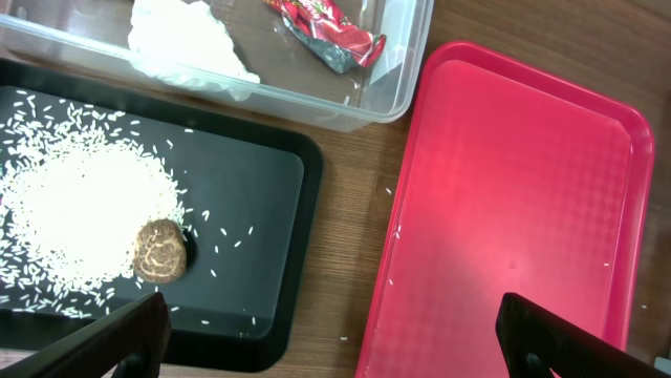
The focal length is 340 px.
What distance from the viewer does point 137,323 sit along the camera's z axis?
81 millimetres

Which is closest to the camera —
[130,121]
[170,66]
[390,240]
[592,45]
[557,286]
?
[170,66]

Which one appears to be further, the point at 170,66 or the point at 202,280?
the point at 202,280

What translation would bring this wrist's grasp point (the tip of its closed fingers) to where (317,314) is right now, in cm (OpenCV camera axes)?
(-1.6, 7.9, 21.2)

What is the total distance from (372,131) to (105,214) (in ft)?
0.782

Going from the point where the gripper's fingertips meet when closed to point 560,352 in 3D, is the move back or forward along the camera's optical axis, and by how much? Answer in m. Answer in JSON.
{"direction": "back", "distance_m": 0.026}

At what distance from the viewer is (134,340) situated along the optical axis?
3.13 inches

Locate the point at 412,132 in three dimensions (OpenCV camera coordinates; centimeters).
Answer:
(7.4, -5.5, 32.7)

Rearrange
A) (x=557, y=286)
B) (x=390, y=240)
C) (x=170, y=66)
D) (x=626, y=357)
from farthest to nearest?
(x=557, y=286) > (x=390, y=240) > (x=170, y=66) > (x=626, y=357)

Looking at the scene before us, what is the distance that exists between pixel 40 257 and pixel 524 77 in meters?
0.471

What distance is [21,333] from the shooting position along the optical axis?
242mm

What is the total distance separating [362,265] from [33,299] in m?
0.262

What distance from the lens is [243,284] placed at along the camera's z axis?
291mm

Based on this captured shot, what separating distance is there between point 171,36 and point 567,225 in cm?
43.1

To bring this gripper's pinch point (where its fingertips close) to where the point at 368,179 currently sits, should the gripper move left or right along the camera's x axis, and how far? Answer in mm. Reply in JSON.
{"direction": "right", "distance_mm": 32}

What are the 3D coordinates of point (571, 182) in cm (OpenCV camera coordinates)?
(26.4, -0.9, 37.6)

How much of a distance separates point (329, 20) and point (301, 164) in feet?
0.407

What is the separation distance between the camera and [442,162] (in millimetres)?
340

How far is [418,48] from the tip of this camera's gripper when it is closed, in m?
0.200

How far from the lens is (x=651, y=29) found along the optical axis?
41.8 cm

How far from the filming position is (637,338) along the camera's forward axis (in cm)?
39.3

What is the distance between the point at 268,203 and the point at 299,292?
80 millimetres

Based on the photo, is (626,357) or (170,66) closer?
(626,357)

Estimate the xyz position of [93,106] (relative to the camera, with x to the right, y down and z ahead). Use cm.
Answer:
(-19.3, -6.7, 26.8)

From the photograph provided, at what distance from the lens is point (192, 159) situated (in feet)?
0.932

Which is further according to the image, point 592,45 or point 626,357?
point 592,45

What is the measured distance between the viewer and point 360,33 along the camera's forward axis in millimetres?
288
